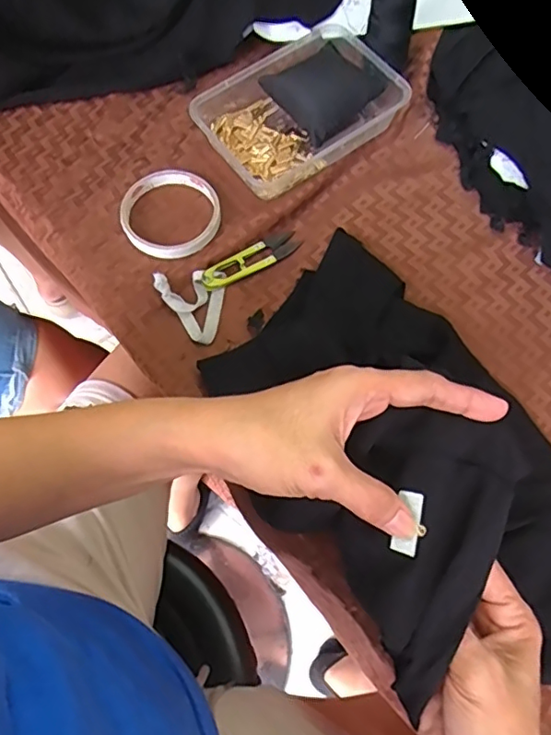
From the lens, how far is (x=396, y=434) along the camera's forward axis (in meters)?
0.296

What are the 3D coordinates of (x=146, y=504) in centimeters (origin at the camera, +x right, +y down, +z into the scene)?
(-13.0, 13.9, 55.3)

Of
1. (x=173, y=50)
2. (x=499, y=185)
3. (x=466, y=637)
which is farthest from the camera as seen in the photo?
(x=173, y=50)

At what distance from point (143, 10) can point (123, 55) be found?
4.9 centimetres

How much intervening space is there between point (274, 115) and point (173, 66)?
0.109 metres

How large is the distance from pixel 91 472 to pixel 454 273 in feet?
1.141

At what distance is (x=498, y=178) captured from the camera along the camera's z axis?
0.468 meters

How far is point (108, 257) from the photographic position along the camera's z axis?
465 millimetres

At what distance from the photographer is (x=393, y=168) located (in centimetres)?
52.3

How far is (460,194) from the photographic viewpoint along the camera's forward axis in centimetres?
50.0

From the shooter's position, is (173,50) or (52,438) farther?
(173,50)

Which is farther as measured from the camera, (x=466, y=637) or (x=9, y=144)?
(x=9, y=144)

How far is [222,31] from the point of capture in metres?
0.533

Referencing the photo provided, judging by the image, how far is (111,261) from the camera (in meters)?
0.464

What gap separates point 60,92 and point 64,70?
0.027 meters

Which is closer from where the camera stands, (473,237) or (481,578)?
(481,578)

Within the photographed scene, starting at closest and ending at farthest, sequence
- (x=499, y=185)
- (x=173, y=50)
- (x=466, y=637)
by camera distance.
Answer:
(x=466, y=637) < (x=499, y=185) < (x=173, y=50)

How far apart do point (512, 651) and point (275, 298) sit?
300 millimetres

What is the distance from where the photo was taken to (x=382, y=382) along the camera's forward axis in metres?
0.278

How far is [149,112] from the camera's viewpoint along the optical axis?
1.714ft

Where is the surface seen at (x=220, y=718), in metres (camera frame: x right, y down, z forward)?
(-0.046, 0.296, 0.458)

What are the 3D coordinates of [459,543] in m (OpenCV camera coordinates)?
(0.095, 0.091, 0.282)

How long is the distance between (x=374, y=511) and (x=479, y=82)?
1.336ft
